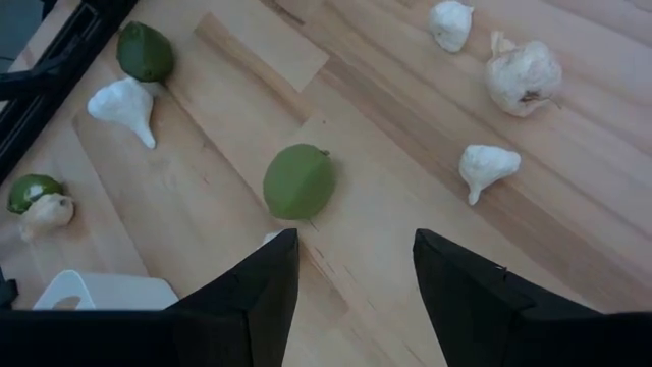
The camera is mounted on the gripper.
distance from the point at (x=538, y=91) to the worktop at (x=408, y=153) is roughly 0.090m
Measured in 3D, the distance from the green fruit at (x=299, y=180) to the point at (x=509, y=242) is 0.145m.
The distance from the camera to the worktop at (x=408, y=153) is 0.249m.
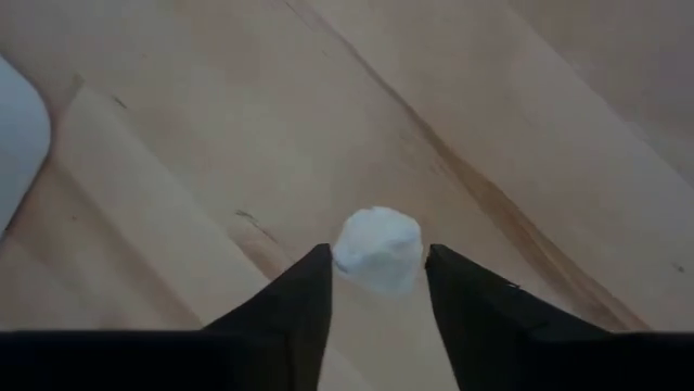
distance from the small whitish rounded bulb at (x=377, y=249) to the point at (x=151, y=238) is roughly 0.113m
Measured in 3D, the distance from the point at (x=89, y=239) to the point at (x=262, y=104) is 0.112m.
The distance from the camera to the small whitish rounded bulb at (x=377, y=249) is 0.112m.
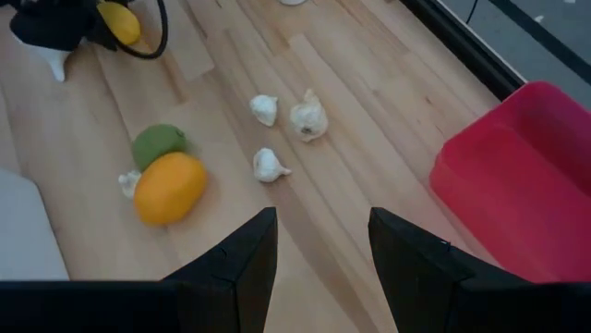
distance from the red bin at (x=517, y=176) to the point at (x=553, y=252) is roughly 0.076m
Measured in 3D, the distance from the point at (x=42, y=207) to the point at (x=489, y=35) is 1.675m.
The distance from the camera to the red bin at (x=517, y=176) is 0.300m.
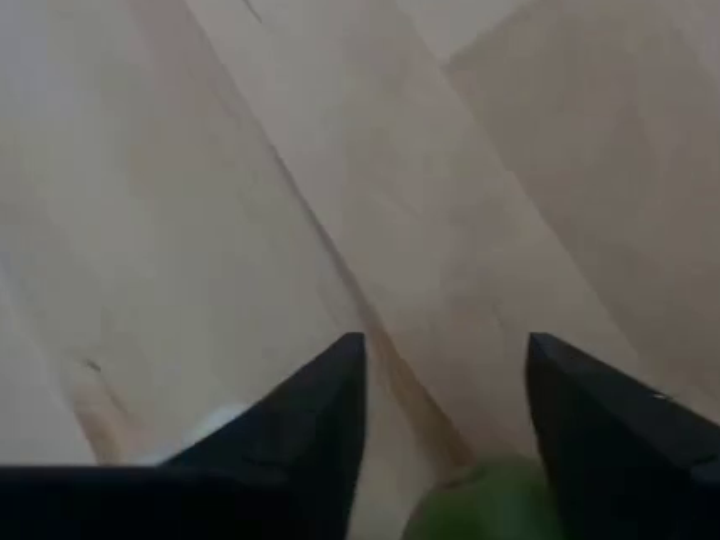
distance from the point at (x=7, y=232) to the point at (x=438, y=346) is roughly 0.135m
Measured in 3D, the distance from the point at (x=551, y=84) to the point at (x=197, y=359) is 0.113m.
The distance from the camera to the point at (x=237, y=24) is 0.149m.
